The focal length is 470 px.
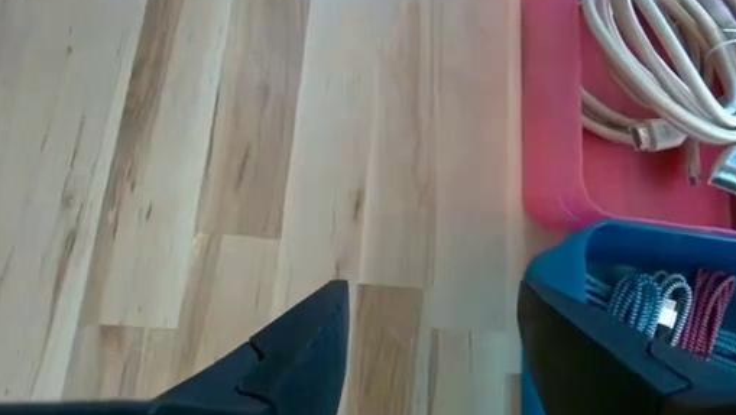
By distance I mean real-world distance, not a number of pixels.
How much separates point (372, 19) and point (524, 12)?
0.110 m

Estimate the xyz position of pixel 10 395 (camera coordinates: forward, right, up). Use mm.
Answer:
(214, -158, -83)

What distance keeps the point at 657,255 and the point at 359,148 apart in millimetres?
187

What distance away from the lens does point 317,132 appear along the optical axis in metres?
0.275

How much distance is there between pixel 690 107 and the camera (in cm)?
24.7

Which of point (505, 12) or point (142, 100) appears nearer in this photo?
point (142, 100)

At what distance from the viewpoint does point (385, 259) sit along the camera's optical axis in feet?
0.870

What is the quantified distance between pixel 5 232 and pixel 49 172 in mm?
34

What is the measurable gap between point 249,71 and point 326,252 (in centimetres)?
11.3

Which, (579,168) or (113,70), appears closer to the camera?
(579,168)

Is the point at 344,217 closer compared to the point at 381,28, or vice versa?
the point at 344,217

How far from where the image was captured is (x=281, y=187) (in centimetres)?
26.2

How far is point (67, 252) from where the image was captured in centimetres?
23.2

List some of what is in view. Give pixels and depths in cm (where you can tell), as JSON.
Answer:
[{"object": "white coiled cable", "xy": [662, 44]}, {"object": "pink bin", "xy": [547, 174], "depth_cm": 26.2}, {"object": "blue bin", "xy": [560, 282]}]

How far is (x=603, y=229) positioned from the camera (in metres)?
0.231

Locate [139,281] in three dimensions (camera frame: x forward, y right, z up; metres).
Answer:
(0.236, -0.112, -0.036)

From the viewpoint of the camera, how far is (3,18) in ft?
0.827

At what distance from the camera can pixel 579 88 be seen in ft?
0.785
